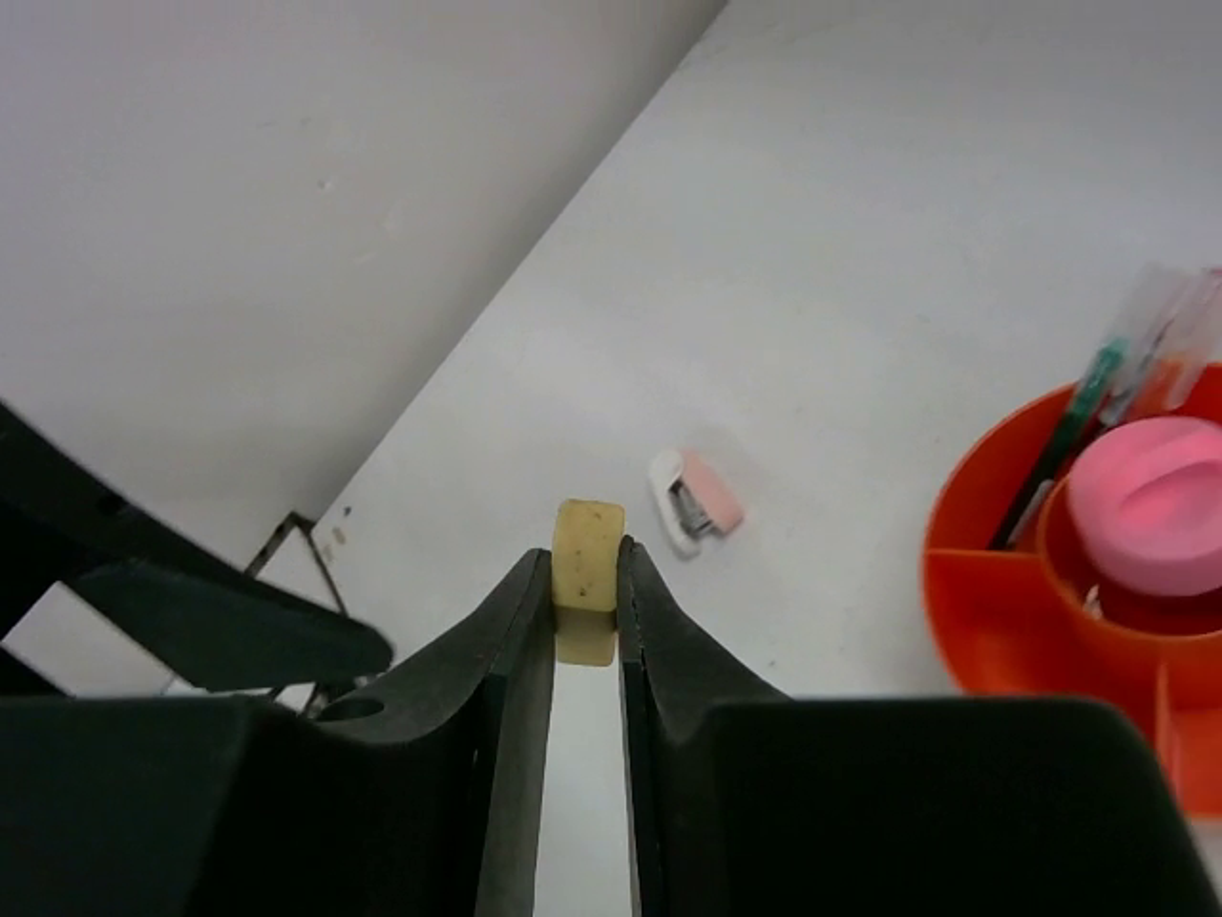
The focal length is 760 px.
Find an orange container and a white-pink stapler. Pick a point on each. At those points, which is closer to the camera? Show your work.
Orange container: at (1016, 631), depth ≈ 29.6 cm
White-pink stapler: at (697, 507), depth ≈ 44.0 cm
Compare the depths: 29.6 < 44.0
Closer: orange container
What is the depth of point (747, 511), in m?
0.443
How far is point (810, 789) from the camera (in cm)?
3.1
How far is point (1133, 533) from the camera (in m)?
0.189
